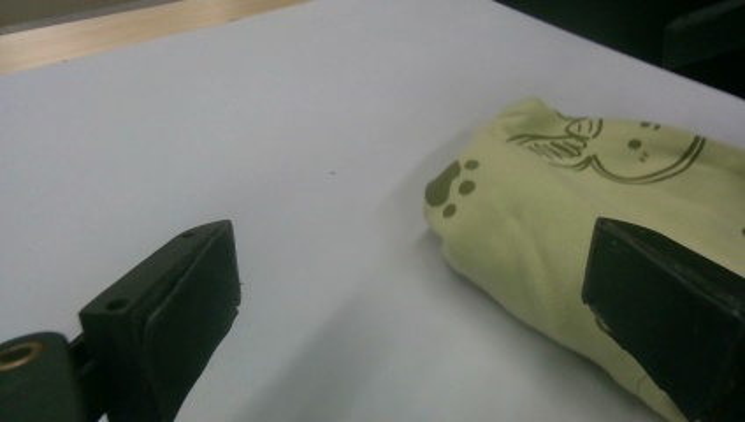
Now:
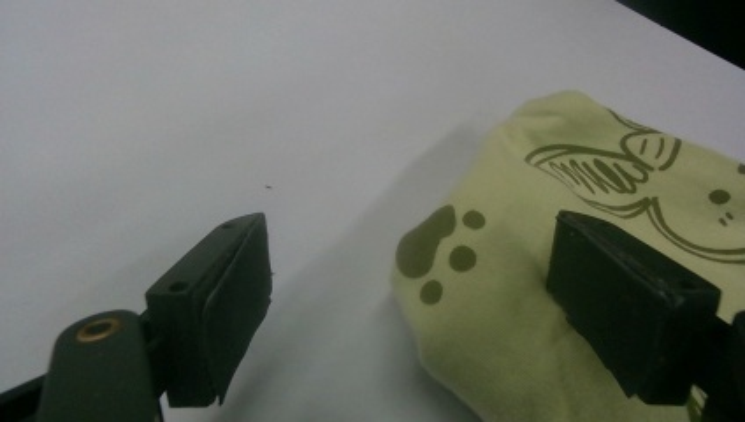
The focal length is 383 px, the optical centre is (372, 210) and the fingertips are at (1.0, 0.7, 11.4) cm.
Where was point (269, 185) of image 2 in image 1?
[333, 171]
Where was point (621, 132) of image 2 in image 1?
[564, 123]
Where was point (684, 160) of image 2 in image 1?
[607, 129]
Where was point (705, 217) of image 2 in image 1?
[629, 159]
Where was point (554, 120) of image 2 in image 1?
[521, 117]
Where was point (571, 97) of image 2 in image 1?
[531, 102]
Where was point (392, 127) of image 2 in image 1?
[411, 131]
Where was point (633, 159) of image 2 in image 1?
[574, 136]
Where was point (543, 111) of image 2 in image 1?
[514, 112]
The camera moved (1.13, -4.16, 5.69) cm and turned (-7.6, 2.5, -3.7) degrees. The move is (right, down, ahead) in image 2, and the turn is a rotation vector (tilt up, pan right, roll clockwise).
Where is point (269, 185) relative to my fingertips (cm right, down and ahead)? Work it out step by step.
Same point in image 1: (333, 171)
Lens distortion: small
Without the rotation = (333, 171) rotated by (7.6, -2.5, 3.7) degrees = (319, 115)
Parallax in y = 115 - 185 = -70 px
Pixels from centre = 115 - 210 = -95 px
Depth = (focal length * move down - pixels from centre * move ahead) / parallax = (383 * (-4.16) - (-95) * 5.69) / (-70) = (-1593.28 - (-540.55)) / (-70) = -1052.73 / (-70) = 15.0 cm
Right of the camera = (x - centre x) * depth / focal length = (269 - 372) * 15.0 / 383 = -4.0 cm
Down from the camera = (y - centre y) * depth / focal length = (185 - 210) * 15.0 / 383 = -1.0 cm
From the fingertips = (right, down, depth) - fingertips = (-4.0, -1.0, 15.0) - (1.0, 0.7, 11.4) = (-5.0, -1.7, 3.6) cm
Between the fingers? no
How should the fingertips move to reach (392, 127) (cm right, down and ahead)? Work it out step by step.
Same point in image 1: (411, 131)
Lens distortion: small
Without the rotation = (411, 131) rotated by (7.6, -2.5, 3.7) degrees = (402, 79)
Parallax in y = 79 - 127 = -48 px
Pixels from centre = 79 - 210 = -131 px
Depth = (focal length * move down - pixels from centre * move ahead) / parallax = (383 * (-4.16) - (-131) * 5.69) / (-48) = (-1593.28 - (-745.39)) / (-48) = -847.89 / (-48) = 17.7 cm
Right of the camera = (x - centre x) * depth / focal length = (392 - 372) * 17.7 / 383 = 0.9 cm
Down from the camera = (y - centre y) * depth / focal length = (127 - 210) * 17.7 / 383 = -3.8 cm
From the fingertips = (right, down, depth) - fingertips = (0.9, -3.8, 17.7) - (1.0, 0.7, 11.4) = (-0.1, -4.5, 6.3) cm
Between the fingers? no
